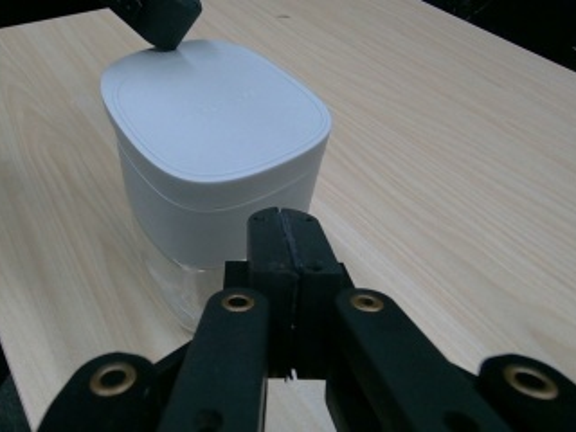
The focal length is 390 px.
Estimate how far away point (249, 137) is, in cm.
13.5
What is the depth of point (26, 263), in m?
0.227
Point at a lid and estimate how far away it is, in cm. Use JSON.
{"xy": [218, 119], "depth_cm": 14.0}
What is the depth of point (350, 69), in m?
0.400
